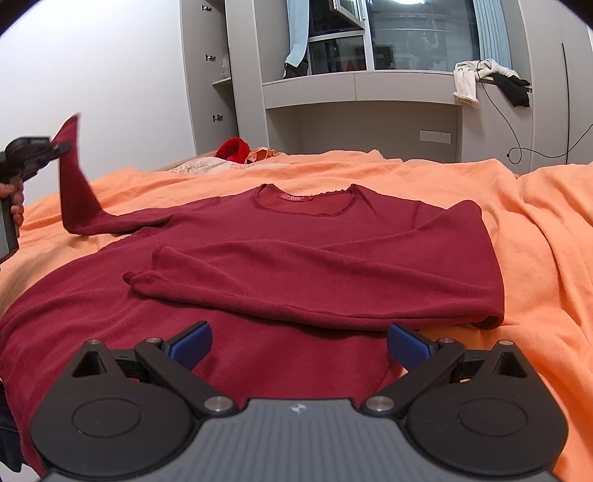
[INFO] which farther pixel (x=205, y=139) or pixel (x=481, y=246): Pixel (x=205, y=139).
[INFO] pixel (x=184, y=194) range from camera: 59cm.
[INFO] camera distance difference pixel (x=126, y=149) vs pixel (x=190, y=391): 145cm.
[INFO] farther from viewpoint pixel (x=224, y=286) vs pixel (x=269, y=227): Pixel (x=269, y=227).
